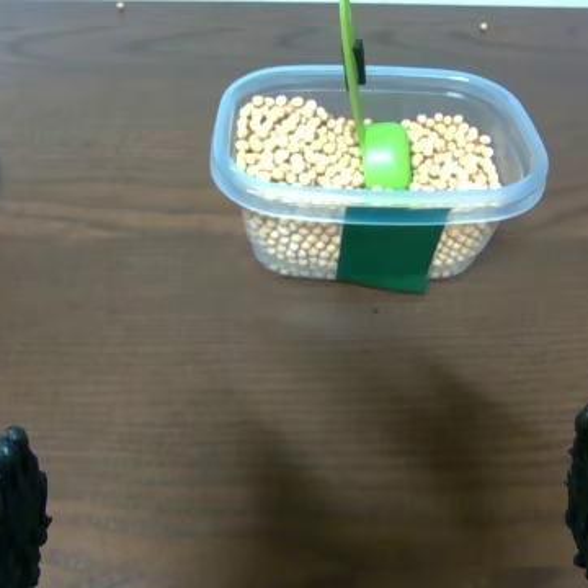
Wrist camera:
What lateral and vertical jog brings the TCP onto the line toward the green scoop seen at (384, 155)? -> Right 1.8 inches; up 0.8 inches
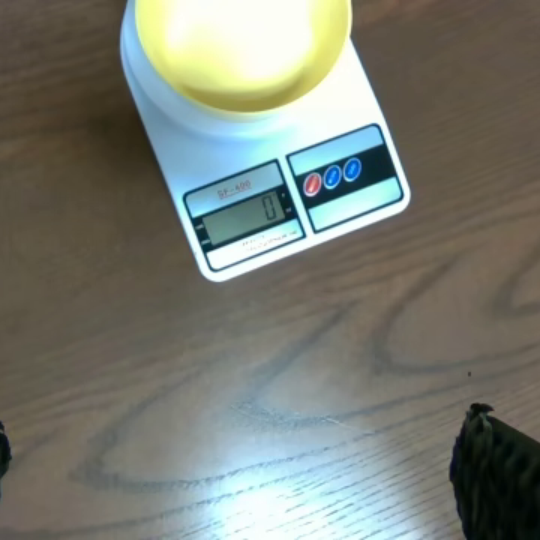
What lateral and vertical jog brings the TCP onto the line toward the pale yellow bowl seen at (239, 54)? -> Right 0.1 inches; up 2.3 inches
